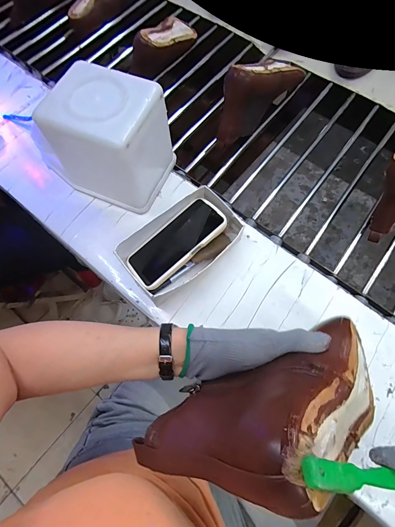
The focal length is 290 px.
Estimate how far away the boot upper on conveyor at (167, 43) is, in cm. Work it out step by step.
Opposite edges: (129, 71), (187, 24)
Actual span ~ 17.3 cm
Span in pixels = sqrt((187 - 129)**2 + (71 - 24)**2) = 75 px
Distance = focal length * actual span / span in pixels = 290 * 17.3 / 75 = 66.9 cm
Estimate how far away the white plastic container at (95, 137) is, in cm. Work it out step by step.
Opposite edges: (35, 107), (175, 163)
Actual span ~ 24.8 cm
Span in pixels = sqrt((175 - 35)**2 + (163 - 107)**2) = 151 px
Distance = focal length * actual span / span in pixels = 290 * 24.8 / 151 = 47.6 cm
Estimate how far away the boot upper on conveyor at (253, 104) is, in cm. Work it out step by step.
Opposite edges: (294, 65), (218, 145)
Actual span ~ 22.9 cm
Span in pixels = sqrt((294 - 218)**2 + (145 - 65)**2) = 110 px
Distance = focal length * actual span / span in pixels = 290 * 22.9 / 110 = 60.4 cm
